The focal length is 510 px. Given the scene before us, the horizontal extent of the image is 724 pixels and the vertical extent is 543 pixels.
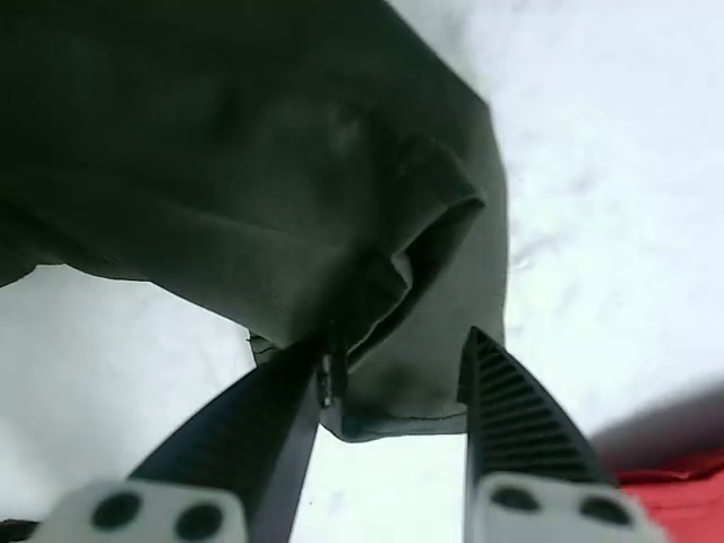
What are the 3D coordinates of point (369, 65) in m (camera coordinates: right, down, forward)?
(-0.001, -0.062, 0.152)

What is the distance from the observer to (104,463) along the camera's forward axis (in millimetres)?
231

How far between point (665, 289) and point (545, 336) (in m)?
0.045

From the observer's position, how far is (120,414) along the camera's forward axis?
218mm

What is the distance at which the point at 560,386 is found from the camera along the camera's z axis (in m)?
0.206

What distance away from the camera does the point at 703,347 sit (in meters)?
0.197

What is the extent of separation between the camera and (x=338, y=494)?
0.236 metres

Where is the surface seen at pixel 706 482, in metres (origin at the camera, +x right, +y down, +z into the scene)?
(0.123, 0.078, 0.188)

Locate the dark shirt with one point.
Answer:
(205, 147)

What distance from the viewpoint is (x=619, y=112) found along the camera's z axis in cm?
16.2

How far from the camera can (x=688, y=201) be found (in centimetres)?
17.3

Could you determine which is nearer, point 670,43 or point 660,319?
point 670,43

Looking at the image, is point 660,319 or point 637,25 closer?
point 637,25

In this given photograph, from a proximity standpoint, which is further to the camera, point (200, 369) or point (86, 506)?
point (200, 369)

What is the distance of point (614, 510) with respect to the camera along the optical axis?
0.073m

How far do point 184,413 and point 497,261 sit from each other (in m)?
0.144

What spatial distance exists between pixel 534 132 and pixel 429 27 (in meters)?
0.047
